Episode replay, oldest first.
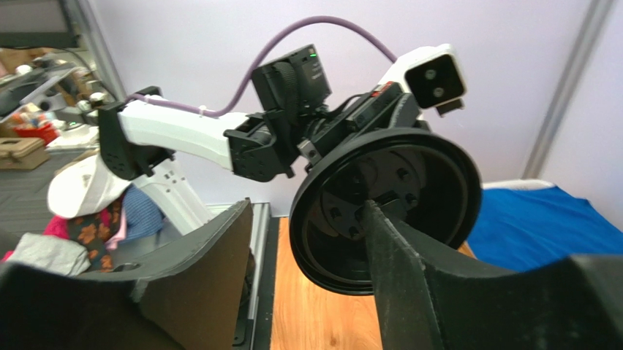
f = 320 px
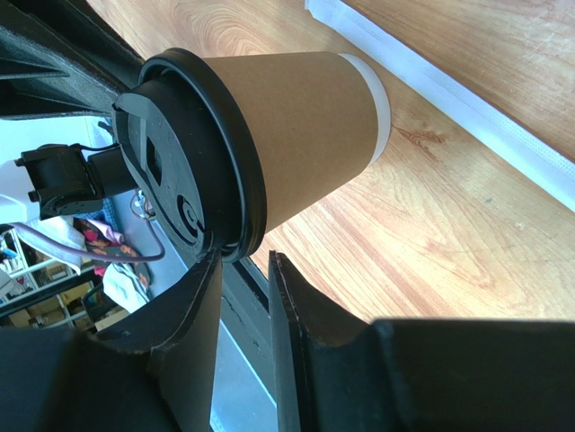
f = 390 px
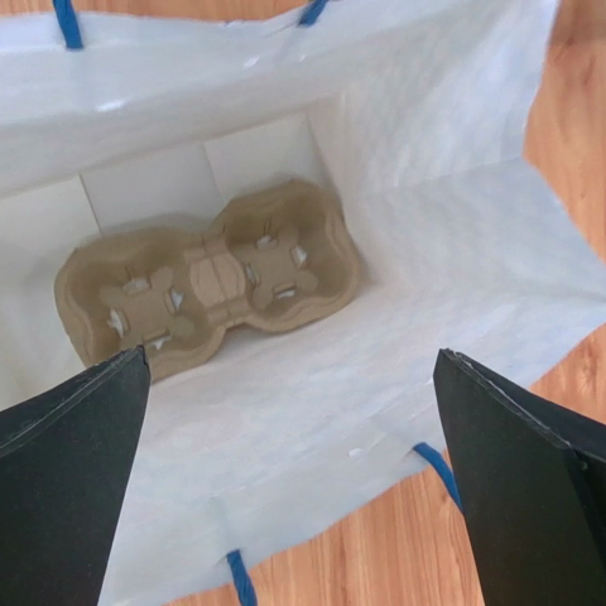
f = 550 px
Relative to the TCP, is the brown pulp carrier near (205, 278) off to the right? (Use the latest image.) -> no
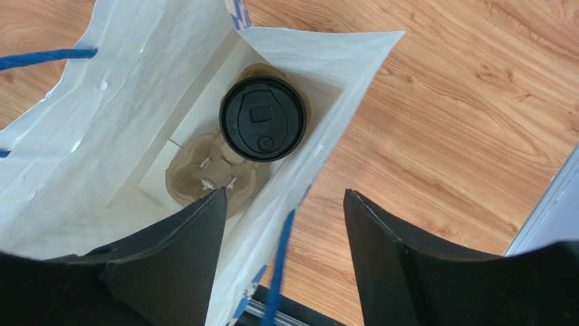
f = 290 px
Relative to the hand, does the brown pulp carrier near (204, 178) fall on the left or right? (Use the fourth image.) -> left
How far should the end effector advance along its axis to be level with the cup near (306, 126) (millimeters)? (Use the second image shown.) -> 37 mm
